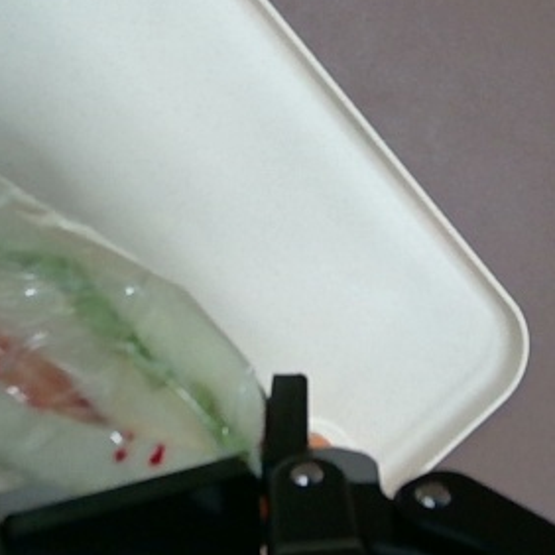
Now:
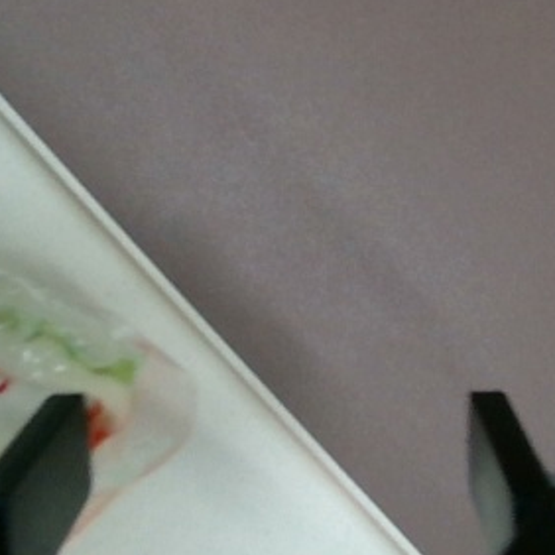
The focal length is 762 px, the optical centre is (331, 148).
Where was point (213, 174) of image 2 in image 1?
out of view
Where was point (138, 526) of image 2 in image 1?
[285, 227]
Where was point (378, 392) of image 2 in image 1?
[459, 149]
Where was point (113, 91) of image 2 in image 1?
out of view
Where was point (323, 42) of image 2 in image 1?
out of view
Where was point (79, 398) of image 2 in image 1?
on the gripper
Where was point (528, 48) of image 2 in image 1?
out of view
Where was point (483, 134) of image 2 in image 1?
out of view
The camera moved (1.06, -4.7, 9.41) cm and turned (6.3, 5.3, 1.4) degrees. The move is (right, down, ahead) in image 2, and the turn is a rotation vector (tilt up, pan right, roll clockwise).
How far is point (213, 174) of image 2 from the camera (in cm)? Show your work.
In image 1: out of view, so can't triangulate
Depth ≈ 25.5 cm
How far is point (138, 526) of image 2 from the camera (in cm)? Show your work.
In image 1: (285, 227)
Lens distortion: small
Corrected for the turn = (285, 227) rotated by (-6.3, -5.3, -1.4) degrees = (215, 316)
Parallax in y = 316 − 526 = -210 px
Pixels from centre = 316 − 148 = 168 px
Depth = (focal length × move down − pixels from centre × move ahead) / parallax = (762 × (-4.7) − 168 × 9.41) / (-210) = (-3581.4 − 1580.88) / (-210) = -5162.28 / (-210) = 24.6 cm
